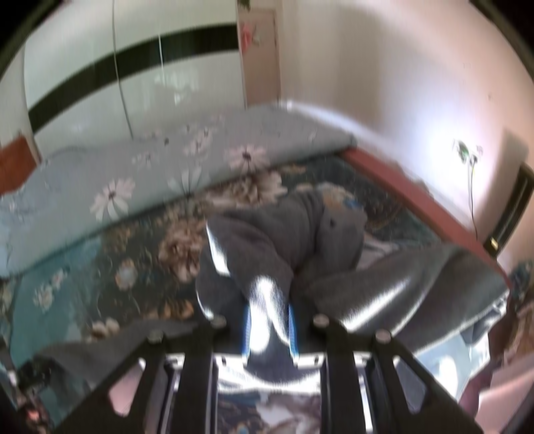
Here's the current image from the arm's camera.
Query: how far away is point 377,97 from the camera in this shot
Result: roughly 138.8 centimetres
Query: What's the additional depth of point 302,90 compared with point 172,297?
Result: roughly 207.7 centimetres
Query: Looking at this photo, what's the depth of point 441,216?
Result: roughly 40.5 centimetres
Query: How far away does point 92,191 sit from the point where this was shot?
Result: roughly 59.2 centimetres
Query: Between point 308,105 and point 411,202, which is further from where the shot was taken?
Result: point 308,105
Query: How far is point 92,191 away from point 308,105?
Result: roughly 274.6 centimetres
